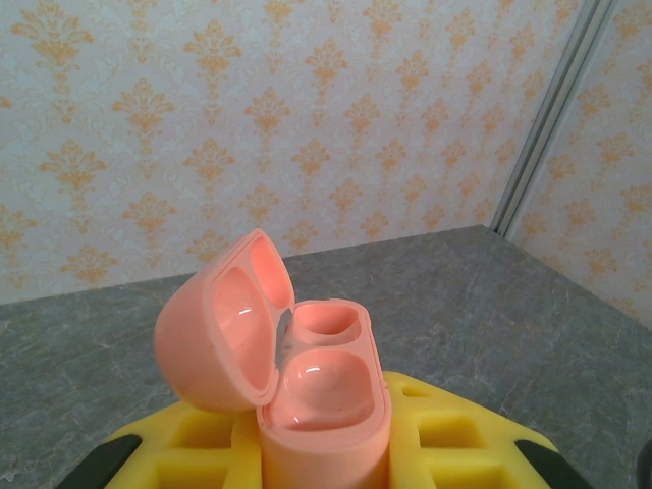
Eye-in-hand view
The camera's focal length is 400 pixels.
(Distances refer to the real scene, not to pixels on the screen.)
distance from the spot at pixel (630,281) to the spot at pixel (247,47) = 71.7 cm
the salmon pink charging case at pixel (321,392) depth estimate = 6.9 cm
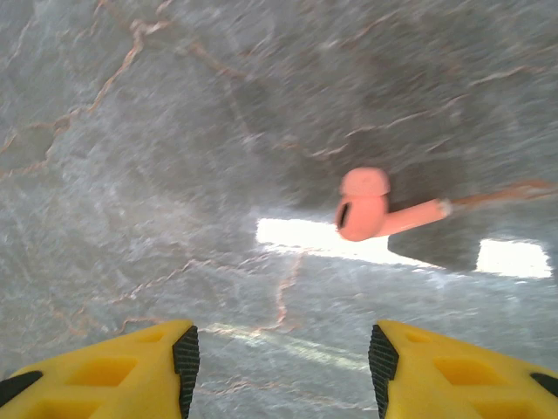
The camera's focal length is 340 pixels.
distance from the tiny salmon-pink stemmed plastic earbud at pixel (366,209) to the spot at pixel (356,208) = 0.3 cm
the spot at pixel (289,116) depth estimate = 10.8 cm
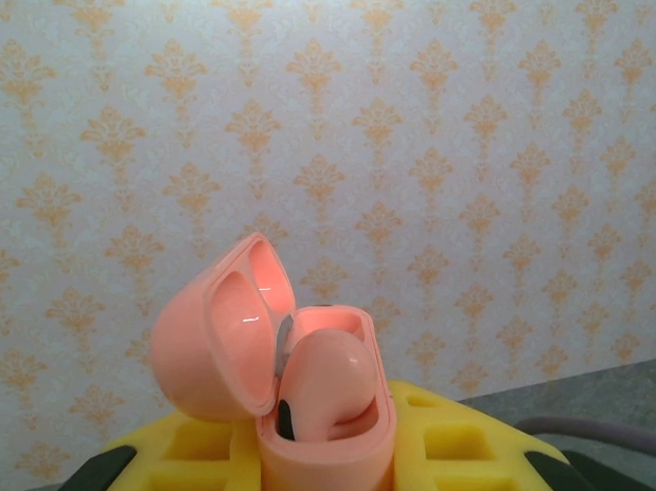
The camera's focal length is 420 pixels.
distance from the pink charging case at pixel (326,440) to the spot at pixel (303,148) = 43.5 cm
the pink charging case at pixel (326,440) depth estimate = 6.3 cm
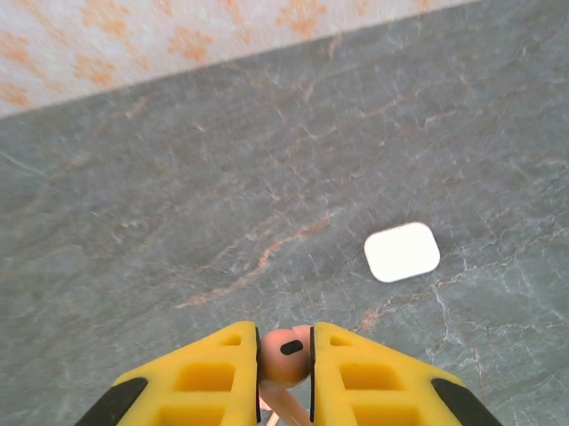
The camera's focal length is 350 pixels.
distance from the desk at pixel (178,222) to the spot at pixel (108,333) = 13.3 cm
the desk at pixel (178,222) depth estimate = 38.3 cm
